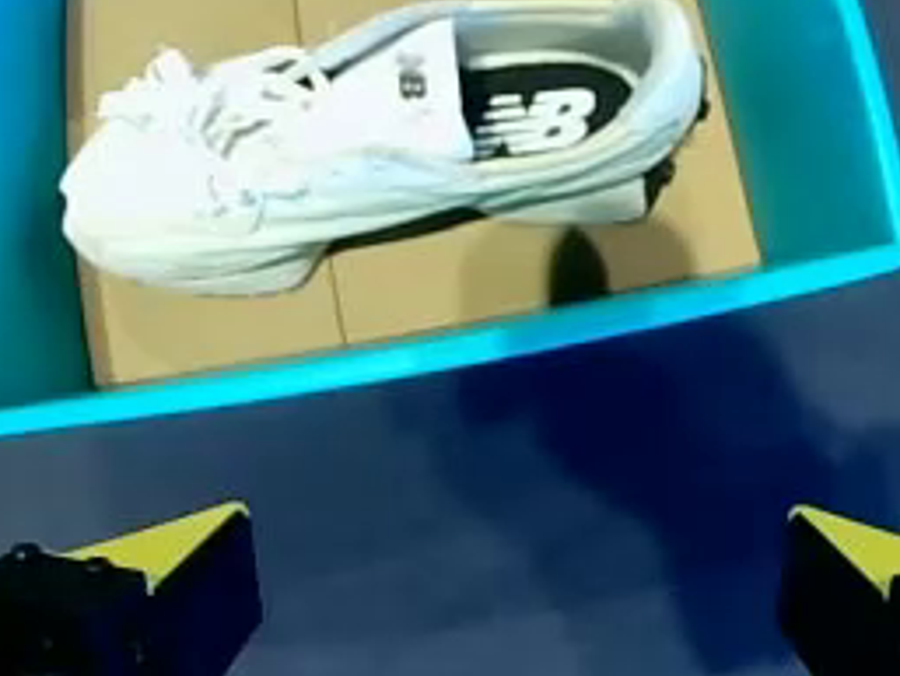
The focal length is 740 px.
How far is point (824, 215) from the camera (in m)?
0.28
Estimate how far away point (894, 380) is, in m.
0.36
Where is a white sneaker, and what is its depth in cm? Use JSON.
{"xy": [369, 148], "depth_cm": 25.0}
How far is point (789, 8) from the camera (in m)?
0.27
